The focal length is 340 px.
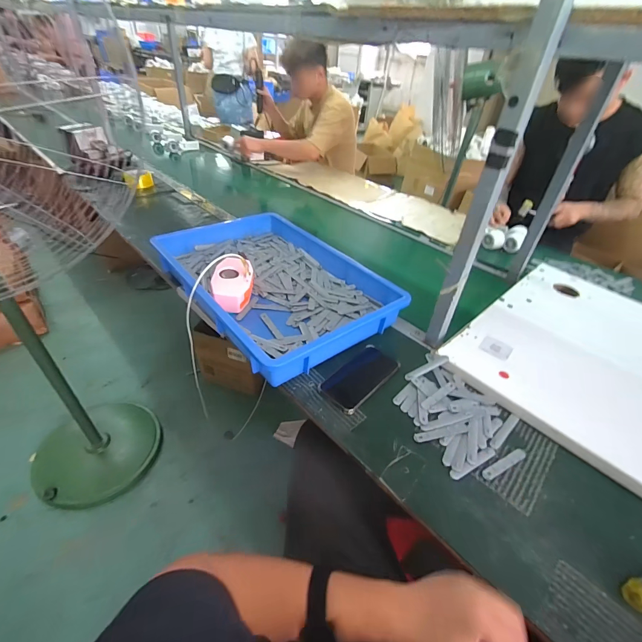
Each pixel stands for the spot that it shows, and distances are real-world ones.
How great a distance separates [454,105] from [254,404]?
1.654m

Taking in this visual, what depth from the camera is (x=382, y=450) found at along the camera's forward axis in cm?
54.0

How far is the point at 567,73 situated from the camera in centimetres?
101.9

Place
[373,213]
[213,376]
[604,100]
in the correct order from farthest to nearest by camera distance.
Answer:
[213,376]
[373,213]
[604,100]

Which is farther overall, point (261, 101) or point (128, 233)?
point (261, 101)

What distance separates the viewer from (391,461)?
52.8 centimetres

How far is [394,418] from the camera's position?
0.586m

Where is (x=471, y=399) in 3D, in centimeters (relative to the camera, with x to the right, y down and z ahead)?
(26.9, 14.1, 60.8)

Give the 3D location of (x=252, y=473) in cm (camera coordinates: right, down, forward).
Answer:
(-24.1, 54.0, 121.1)

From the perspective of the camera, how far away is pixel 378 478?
19.78 inches

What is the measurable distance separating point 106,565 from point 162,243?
0.925m

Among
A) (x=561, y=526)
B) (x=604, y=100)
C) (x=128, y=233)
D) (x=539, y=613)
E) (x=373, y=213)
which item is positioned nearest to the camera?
(x=539, y=613)

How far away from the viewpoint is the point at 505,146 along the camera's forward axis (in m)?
0.493

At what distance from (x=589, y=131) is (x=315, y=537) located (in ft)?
3.180

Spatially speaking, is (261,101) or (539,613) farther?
(261,101)

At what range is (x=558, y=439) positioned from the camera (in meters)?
0.568

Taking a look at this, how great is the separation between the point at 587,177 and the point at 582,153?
1.731ft

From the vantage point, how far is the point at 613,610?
40.2 centimetres

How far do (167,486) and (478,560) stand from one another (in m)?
1.066

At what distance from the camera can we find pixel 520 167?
1296 millimetres

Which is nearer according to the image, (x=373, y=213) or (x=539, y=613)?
(x=539, y=613)

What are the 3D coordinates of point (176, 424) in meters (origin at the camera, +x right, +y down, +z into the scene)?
(-0.562, 0.404, 1.330)

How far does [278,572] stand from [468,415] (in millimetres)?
381
